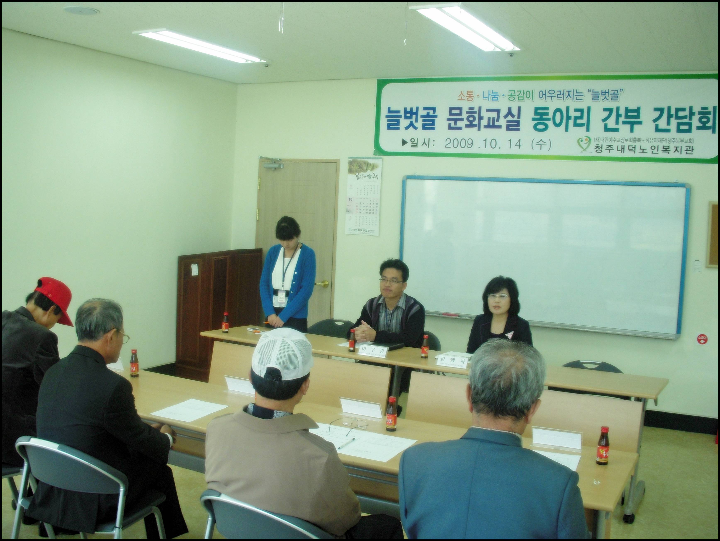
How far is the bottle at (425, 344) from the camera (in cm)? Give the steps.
Edge pixels: (425, 334), (425, 358)
Real size ≈ 14.7 cm
Size in pixels = 358 - 334 = 24 px
Focal length ≈ 790 px
Distance from the camera = focal length * real size / size in pixels = 790 * 14.7 / 24 = 483.9 cm
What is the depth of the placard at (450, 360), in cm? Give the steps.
Edge pixels: (436, 358), (467, 362)
Real size ≈ 18.7 cm
Size in pixels = sqrt((467 - 436)^2 + (362 - 358)^2) = 31 px
Distance from the camera = focal length * real size / size in pixels = 790 * 18.7 / 31 = 476.5 cm
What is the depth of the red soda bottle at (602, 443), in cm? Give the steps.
Edge pixels: (605, 426), (601, 465)
Real size ≈ 14.8 cm
Size in pixels = sqrt((605 - 601)^2 + (465 - 426)^2) = 39 px
Distance from the camera = focal length * real size / size in pixels = 790 * 14.8 / 39 = 299.8 cm
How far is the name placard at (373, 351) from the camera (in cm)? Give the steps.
Edge pixels: (358, 348), (387, 352)
Real size ≈ 18.2 cm
Size in pixels = sqrt((387 - 358)^2 + (352 - 348)^2) = 29 px
Distance from the camera = focal length * real size / size in pixels = 790 * 18.2 / 29 = 495.8 cm
